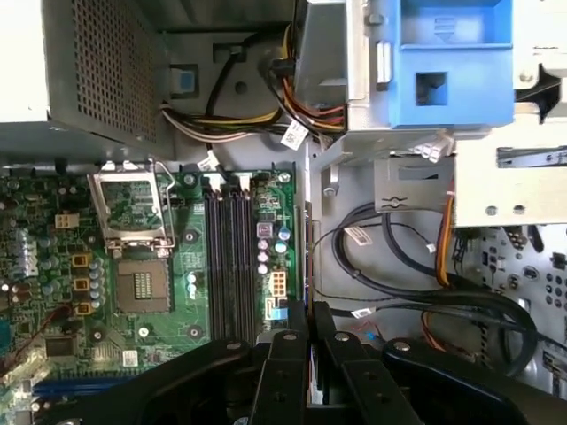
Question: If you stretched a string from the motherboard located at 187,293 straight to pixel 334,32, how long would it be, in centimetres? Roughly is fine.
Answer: The motherboard located at 187,293 and pixel 334,32 sit about 21 cm from each other.

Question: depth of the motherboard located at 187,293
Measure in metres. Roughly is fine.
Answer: From the lens, the motherboard located at 187,293 is about 0.27 m away.

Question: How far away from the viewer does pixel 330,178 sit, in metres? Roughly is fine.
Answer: The estimated depth of pixel 330,178 from the camera is 0.28 m.

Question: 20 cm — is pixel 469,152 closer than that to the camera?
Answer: Yes

